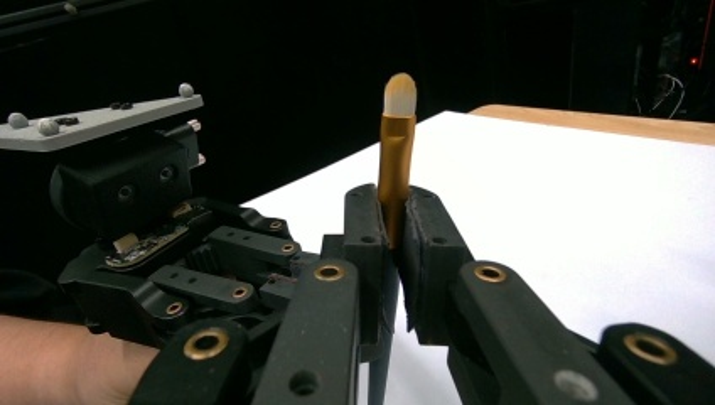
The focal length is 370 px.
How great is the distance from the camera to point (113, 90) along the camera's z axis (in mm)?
904

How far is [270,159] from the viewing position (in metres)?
1.203

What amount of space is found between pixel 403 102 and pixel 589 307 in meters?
0.210

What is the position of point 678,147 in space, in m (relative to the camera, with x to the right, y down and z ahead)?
(0.314, -0.053, 0.355)

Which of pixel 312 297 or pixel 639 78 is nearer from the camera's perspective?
pixel 312 297

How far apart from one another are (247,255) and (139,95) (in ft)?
3.222

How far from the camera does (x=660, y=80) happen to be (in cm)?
155.3

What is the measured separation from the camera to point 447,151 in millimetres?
496

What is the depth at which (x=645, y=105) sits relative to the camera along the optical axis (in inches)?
61.20

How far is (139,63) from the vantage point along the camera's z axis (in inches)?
36.06

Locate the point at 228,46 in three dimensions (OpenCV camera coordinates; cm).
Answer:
(-36.2, -43.9, 102.9)

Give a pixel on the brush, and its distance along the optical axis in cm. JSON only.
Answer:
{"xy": [393, 159], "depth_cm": 9.6}

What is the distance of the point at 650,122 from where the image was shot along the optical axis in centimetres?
45.5

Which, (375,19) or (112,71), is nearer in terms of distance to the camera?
(112,71)

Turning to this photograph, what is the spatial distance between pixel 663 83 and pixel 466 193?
1.739 m

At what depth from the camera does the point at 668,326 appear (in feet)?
0.667

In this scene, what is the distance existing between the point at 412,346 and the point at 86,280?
18.3 cm

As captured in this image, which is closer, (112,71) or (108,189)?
(108,189)
